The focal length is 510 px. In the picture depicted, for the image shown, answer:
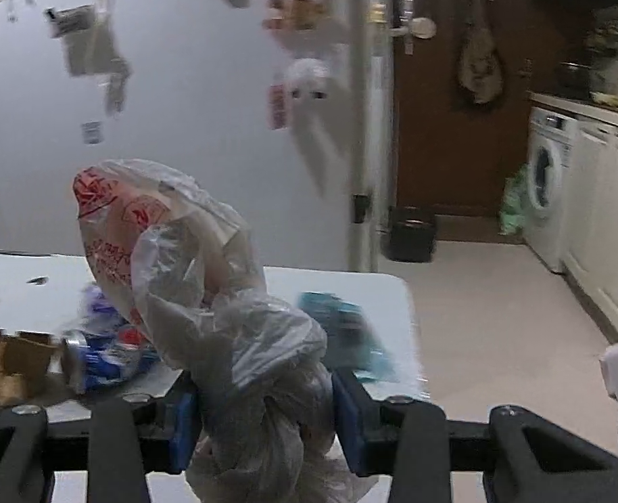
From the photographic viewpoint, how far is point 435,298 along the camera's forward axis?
87.36 inches

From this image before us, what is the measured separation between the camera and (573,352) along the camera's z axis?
1.770 metres

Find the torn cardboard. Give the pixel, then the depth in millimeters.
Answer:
(14,365), 389 millimeters

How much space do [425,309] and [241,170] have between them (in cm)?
124.8

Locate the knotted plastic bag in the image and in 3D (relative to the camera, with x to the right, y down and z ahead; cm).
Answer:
(203, 301), at (-2.7, 1.3, 12.8)

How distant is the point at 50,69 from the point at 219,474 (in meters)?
1.313

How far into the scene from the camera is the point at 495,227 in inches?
120.68

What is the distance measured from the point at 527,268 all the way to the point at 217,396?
2.683 meters

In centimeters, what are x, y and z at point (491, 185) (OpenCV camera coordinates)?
(116.3, -41.2, 303.9)

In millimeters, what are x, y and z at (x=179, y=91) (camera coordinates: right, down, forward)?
(-298, -374, 1111)

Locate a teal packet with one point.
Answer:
(342,325)

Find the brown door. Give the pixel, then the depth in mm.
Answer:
[457, 64], 2807 mm

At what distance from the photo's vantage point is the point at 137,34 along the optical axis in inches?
42.14

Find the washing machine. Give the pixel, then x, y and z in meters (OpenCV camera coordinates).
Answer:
(548, 179), at (1.259, -0.371, 2.415)

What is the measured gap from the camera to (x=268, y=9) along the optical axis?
3.306ft

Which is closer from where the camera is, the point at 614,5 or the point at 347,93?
the point at 347,93

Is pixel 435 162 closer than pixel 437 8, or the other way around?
pixel 437 8

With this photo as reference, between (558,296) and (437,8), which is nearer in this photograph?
(558,296)

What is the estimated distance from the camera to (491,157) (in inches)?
117.11

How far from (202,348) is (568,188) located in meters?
2.491

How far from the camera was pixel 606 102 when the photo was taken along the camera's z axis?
2064 mm

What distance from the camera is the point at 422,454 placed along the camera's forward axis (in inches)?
3.17
